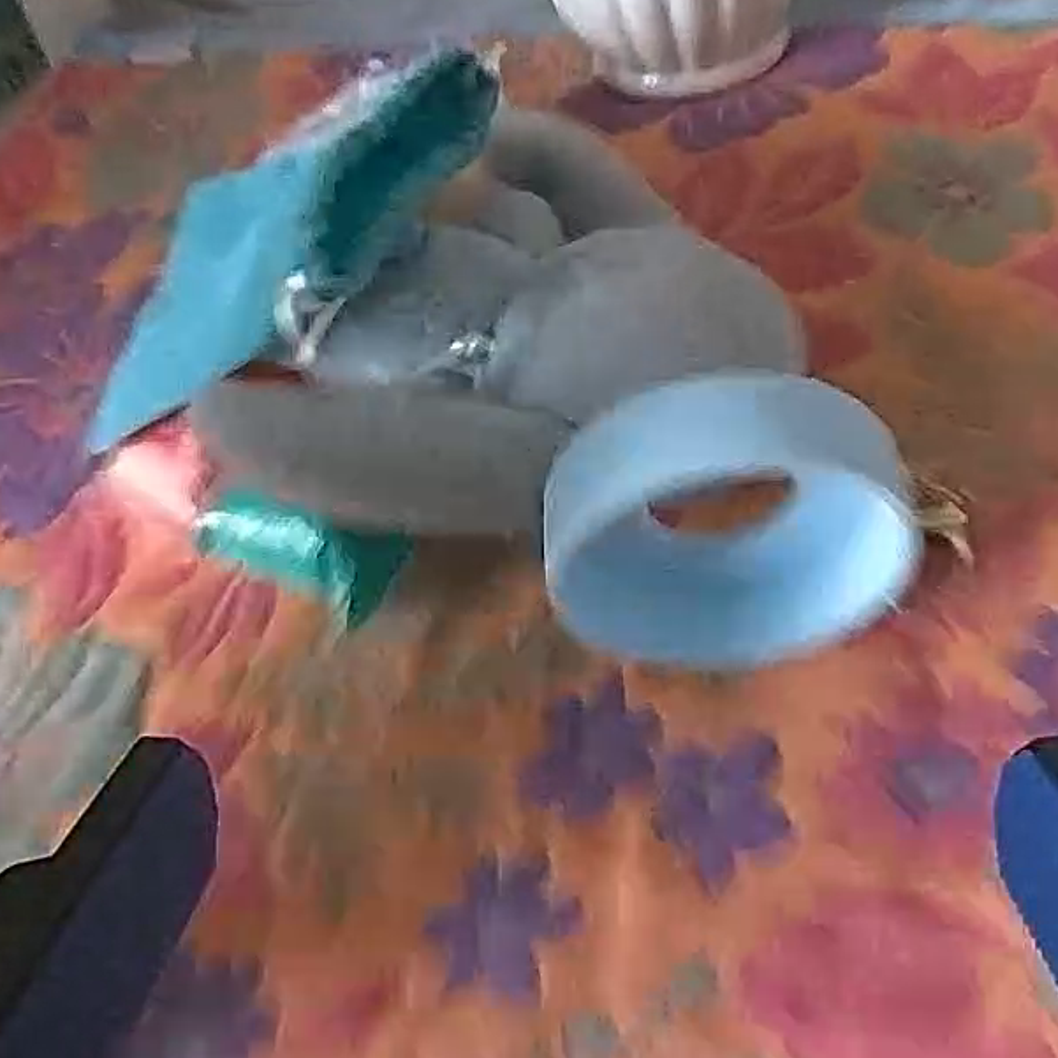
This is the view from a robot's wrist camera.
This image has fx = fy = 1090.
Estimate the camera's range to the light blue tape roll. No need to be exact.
22 centimetres
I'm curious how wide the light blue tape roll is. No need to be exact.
6 centimetres
